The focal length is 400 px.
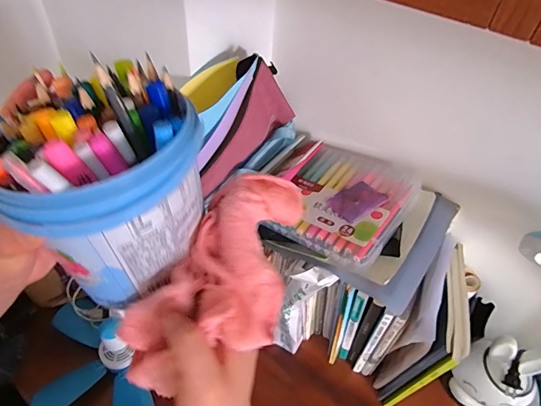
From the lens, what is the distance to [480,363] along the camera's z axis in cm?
67.9

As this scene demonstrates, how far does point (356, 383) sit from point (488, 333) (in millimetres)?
251

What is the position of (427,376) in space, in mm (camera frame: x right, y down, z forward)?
(229, 254, 596)

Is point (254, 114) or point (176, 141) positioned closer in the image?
point (176, 141)

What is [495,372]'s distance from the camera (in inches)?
25.65

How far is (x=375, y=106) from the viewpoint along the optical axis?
687 millimetres

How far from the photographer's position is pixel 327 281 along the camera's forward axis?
0.552 metres

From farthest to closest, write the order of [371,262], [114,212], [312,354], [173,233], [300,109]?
1. [312,354]
2. [300,109]
3. [371,262]
4. [173,233]
5. [114,212]

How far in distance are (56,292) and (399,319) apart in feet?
2.095

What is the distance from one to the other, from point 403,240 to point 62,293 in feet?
2.129

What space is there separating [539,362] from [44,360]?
821 mm

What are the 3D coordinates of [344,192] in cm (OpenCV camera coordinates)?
(10.8, -1.5, 58.6)

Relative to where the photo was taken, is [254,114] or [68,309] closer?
[254,114]

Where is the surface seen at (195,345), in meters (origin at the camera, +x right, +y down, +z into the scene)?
(-0.044, 0.083, 0.235)

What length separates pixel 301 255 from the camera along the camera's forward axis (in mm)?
585

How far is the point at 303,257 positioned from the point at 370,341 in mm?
205

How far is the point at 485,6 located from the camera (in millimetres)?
177

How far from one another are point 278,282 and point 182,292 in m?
0.064

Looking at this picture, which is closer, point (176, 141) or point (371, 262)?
point (176, 141)

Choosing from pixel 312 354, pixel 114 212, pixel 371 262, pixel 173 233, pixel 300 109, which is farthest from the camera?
pixel 312 354

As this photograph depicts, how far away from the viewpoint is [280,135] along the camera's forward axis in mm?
647

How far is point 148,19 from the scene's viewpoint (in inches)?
23.46

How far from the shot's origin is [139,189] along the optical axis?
210mm
